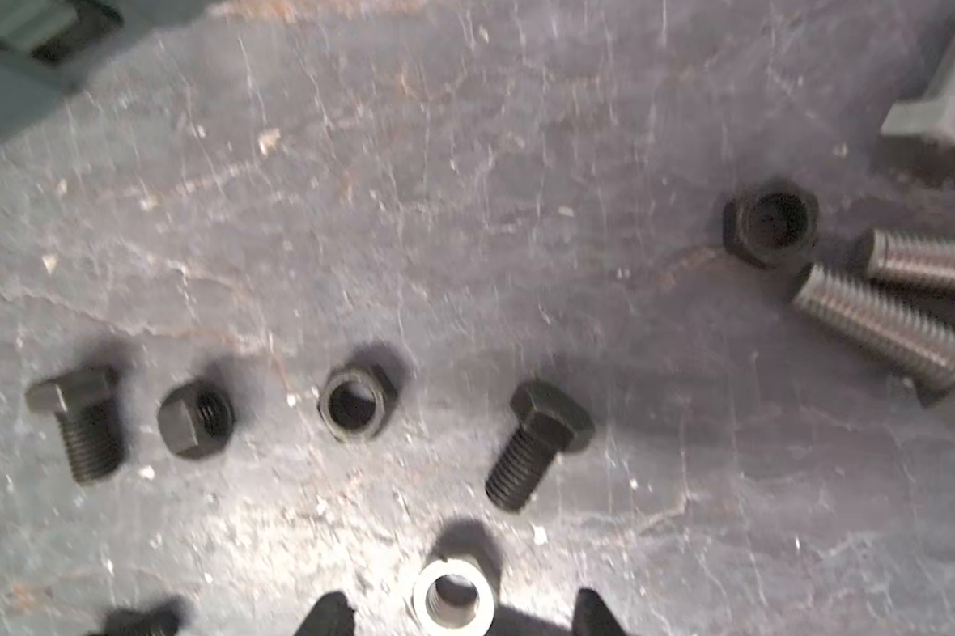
Would the left-right distance between the black screw seen at (73, 396) and the black nut seen at (774, 214) start shrinking if the black screw seen at (73, 396) rolled toward the right of the picture?
yes
After the black screw seen at (73, 396) and the black nut seen at (774, 214) trade places, the black nut seen at (774, 214) ends up on which side of where it started in the image, right or left?
left
